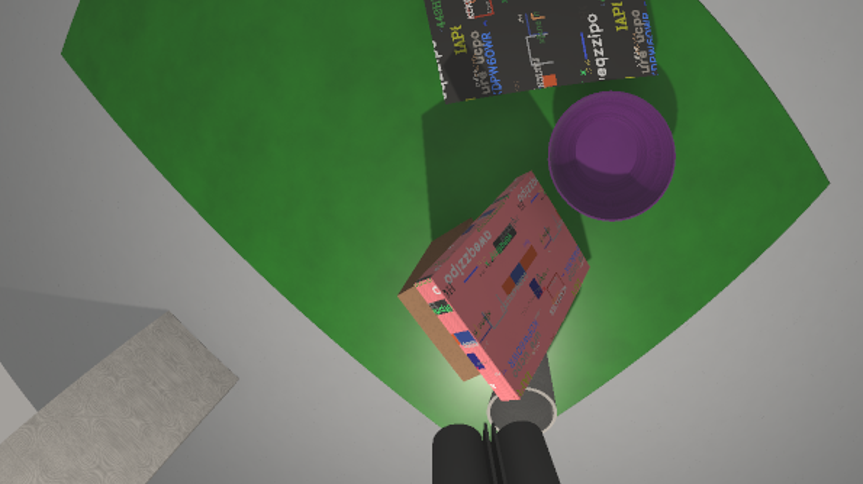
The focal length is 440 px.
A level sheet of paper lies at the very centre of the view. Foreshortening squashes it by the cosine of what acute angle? 24°
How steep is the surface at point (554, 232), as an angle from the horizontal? 64°
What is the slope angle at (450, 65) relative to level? 0°
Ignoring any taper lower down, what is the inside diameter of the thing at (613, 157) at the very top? 11 cm
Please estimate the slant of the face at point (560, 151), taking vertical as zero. 37°
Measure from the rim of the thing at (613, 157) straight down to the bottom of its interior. 4 cm
